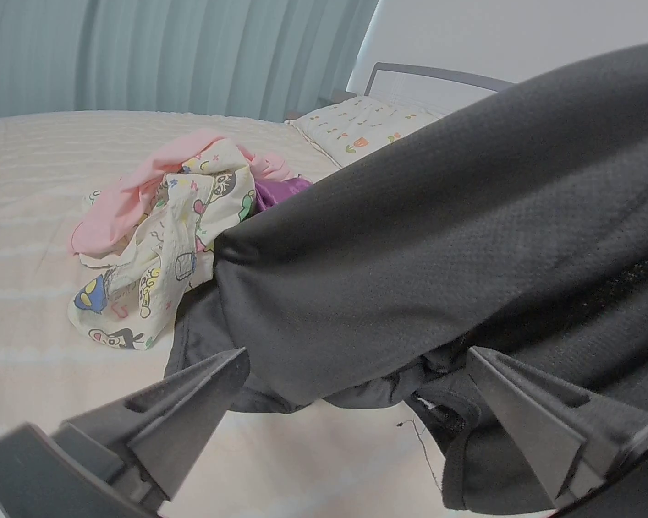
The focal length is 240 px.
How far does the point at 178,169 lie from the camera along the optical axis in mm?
232

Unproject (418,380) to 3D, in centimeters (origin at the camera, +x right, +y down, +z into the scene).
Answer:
(8.6, 11.7, 20.3)

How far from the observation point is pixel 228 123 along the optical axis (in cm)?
87.6

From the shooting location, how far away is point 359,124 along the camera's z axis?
2.631 feet

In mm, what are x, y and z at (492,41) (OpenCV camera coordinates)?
(545, -725, 470)

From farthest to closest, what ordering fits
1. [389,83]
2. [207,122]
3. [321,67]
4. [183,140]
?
[321,67] → [389,83] → [207,122] → [183,140]

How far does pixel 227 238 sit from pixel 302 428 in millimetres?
177

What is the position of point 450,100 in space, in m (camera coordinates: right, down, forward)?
(0.448, -0.574, 0.669)

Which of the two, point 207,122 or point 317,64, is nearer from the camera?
point 207,122

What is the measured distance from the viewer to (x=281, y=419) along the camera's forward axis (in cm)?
17.6

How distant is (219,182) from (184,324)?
146mm

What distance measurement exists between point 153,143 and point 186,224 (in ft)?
1.798

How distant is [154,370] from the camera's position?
0.576ft

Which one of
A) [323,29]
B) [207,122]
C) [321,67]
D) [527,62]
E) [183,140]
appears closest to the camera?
[183,140]

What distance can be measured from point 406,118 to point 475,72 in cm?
30.8

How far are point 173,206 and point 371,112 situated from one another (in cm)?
90.8

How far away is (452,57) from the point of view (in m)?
0.627

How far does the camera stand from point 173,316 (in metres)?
0.218

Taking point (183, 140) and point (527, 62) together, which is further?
point (527, 62)

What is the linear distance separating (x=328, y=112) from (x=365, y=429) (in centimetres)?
116.4

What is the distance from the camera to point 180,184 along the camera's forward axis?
212 mm

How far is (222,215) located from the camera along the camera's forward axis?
0.785 ft
